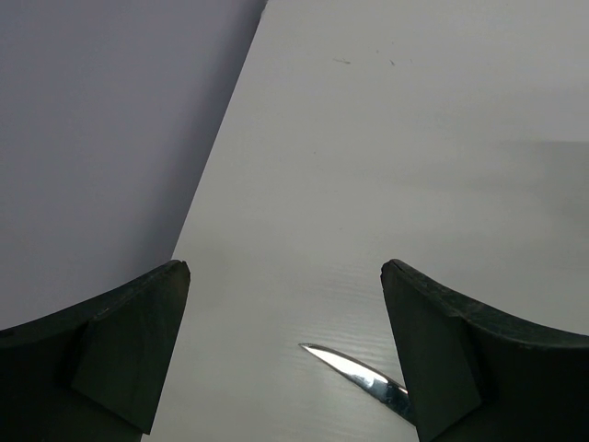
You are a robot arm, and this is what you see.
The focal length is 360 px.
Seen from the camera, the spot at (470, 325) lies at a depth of eight centimetres.
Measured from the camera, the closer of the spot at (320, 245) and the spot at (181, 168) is the spot at (320, 245).
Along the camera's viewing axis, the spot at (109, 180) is thirty-one centimetres out.
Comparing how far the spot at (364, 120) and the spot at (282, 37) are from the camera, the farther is the spot at (282, 37).
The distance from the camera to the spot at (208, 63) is forty-three centimetres.
